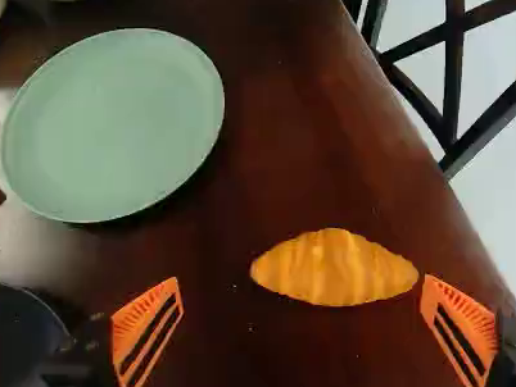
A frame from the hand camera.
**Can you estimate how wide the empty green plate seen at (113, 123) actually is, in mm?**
Approximately 256 millimetres

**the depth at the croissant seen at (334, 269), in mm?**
Approximately 244 millimetres

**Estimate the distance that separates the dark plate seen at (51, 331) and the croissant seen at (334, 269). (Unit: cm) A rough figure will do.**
Approximately 26 centimetres

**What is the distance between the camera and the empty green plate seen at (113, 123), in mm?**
Approximately 345 millimetres

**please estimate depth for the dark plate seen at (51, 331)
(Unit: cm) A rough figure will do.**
Approximately 27 centimetres

